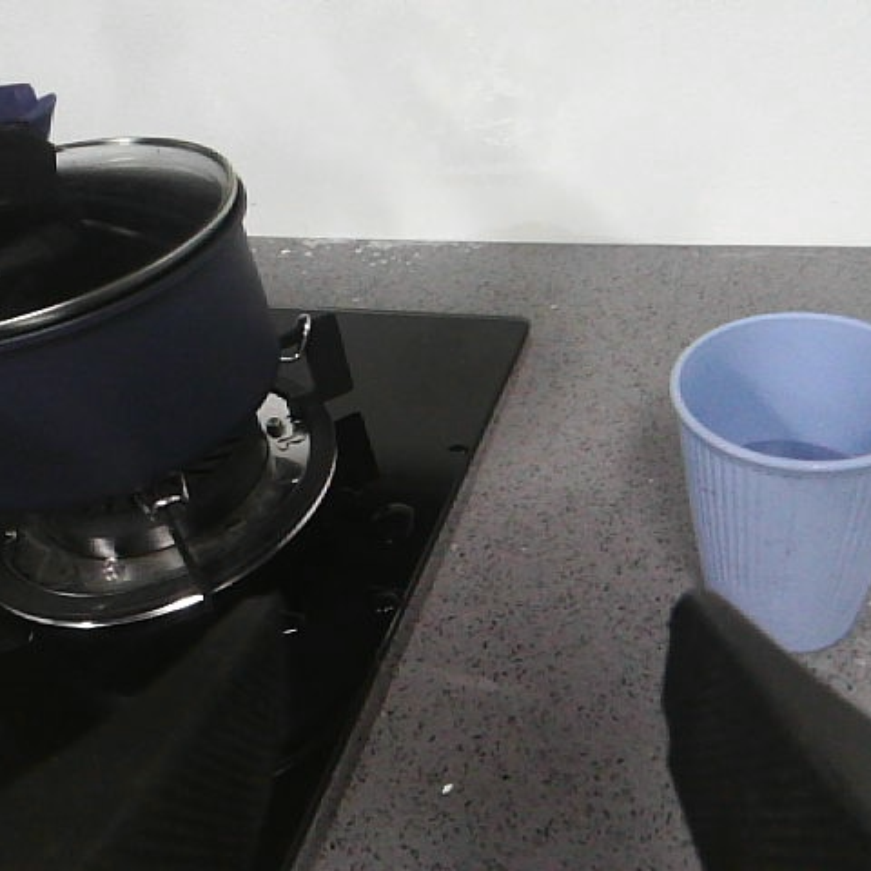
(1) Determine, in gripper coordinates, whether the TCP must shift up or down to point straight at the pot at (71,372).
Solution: down
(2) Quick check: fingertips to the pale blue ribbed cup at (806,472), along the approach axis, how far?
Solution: roughly 14.2 cm
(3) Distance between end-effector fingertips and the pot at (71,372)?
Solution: roughly 24.6 cm
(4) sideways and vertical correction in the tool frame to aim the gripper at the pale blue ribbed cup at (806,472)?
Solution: right: 9.3 cm, then down: 3.7 cm
